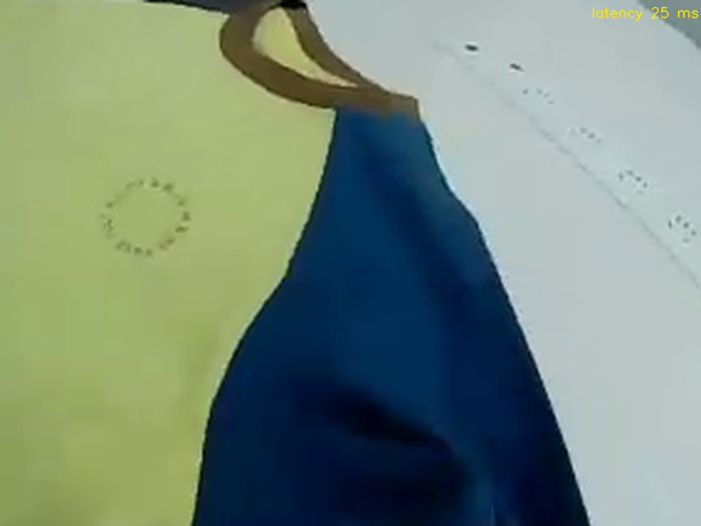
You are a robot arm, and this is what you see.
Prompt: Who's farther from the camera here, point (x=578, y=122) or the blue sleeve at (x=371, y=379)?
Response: point (x=578, y=122)

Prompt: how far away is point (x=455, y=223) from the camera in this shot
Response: 201 millimeters

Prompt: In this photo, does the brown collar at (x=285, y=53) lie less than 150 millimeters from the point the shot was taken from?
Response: no

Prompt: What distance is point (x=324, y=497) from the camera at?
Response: 125 millimeters

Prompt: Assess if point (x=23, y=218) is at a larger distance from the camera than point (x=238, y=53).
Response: no

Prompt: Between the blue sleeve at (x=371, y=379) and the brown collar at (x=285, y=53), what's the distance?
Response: 192 millimeters

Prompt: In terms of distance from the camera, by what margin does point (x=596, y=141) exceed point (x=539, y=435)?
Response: 150 millimeters

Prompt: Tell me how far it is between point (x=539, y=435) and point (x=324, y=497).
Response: 70 millimeters

